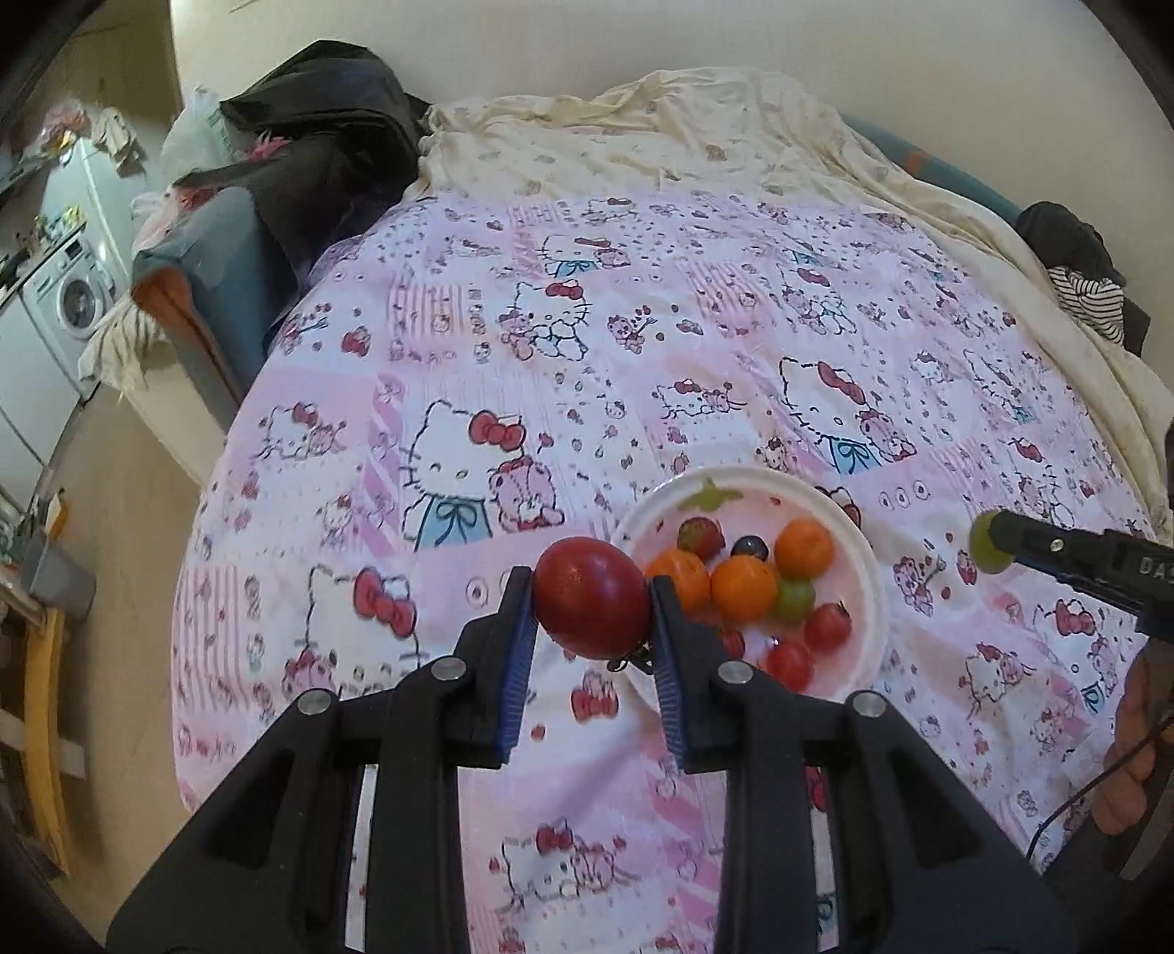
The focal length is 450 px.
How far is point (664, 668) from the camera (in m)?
0.089
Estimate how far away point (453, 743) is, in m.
0.064
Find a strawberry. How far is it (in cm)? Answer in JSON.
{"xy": [699, 534], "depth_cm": 28.5}
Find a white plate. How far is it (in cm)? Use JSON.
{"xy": [866, 566], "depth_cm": 27.5}
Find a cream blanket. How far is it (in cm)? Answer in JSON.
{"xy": [661, 125], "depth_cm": 96.3}
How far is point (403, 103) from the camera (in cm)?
81.3
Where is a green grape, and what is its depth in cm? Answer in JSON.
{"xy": [797, 596], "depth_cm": 25.9}
